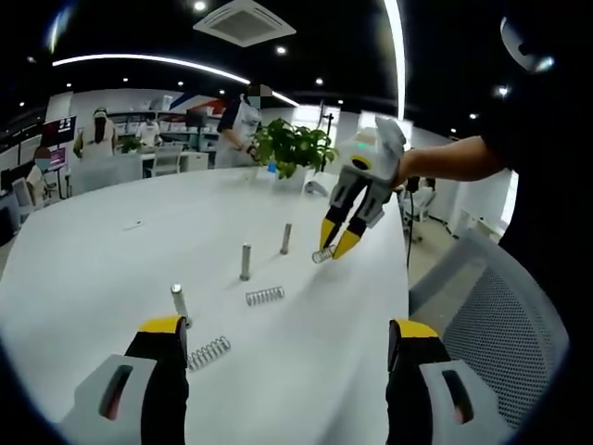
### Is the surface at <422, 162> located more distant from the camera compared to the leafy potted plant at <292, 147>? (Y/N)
N

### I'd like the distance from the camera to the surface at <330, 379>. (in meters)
0.150 m

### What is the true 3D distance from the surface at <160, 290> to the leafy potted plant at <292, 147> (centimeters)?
72.9 cm

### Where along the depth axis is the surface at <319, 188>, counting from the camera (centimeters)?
92.0 cm

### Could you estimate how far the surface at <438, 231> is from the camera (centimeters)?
366.2 cm

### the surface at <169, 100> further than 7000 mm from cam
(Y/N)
N

